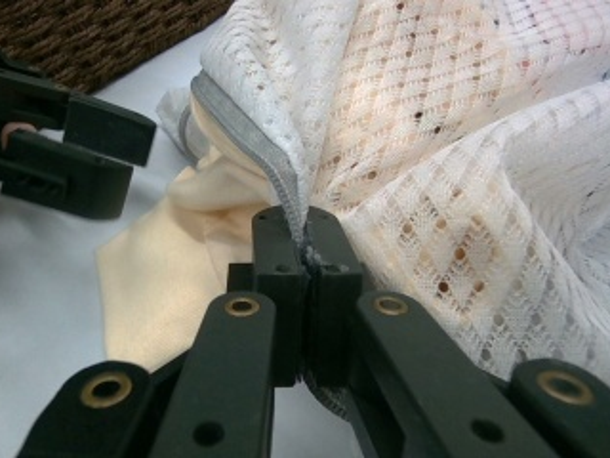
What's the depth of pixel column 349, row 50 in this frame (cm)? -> 16.0
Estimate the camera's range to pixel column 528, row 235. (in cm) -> 11.4
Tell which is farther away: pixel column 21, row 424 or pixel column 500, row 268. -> pixel column 21, row 424
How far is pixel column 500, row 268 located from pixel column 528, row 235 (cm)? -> 1.1
